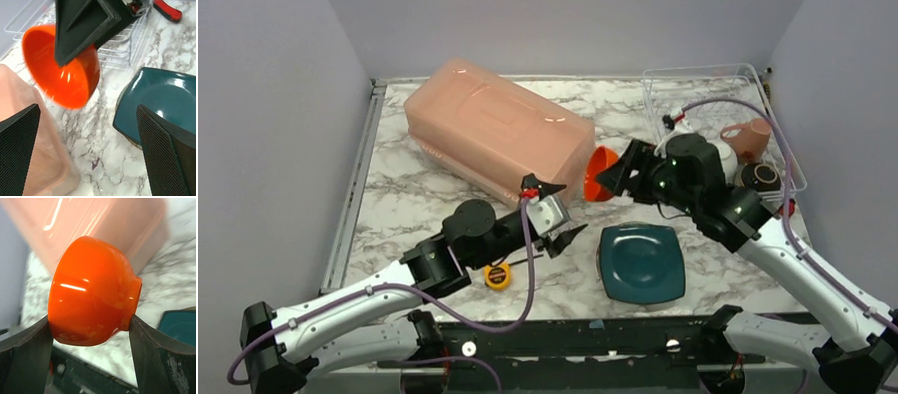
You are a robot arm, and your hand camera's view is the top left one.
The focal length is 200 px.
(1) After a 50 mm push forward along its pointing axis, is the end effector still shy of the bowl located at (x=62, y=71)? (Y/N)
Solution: Y.
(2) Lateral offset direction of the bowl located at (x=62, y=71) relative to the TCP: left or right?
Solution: To line up with the bowl located at (x=62, y=71), the gripper must shift left.
